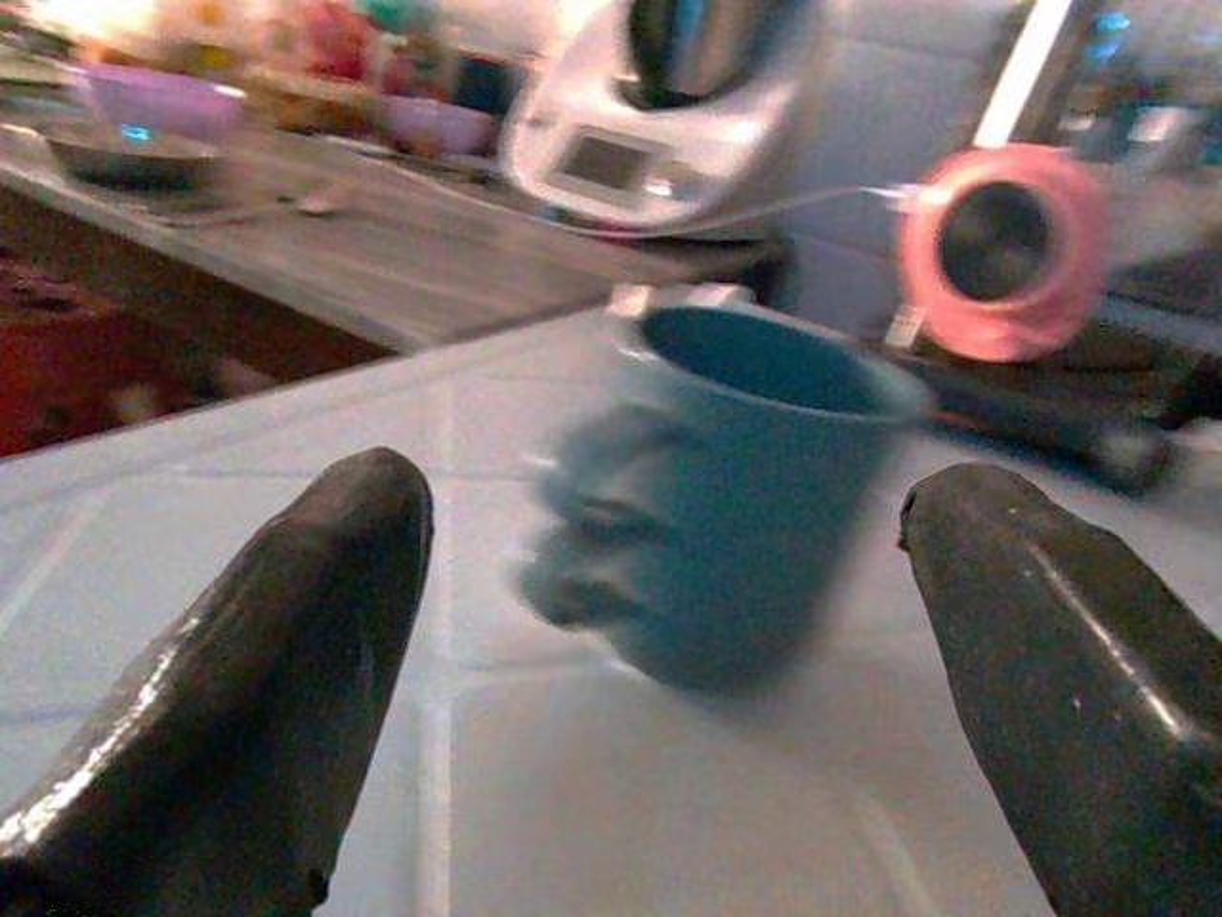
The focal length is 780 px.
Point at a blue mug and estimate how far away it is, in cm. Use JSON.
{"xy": [707, 501], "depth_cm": 17.5}
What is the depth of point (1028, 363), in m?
0.55
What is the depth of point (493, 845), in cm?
15.9
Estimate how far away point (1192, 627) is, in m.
0.06
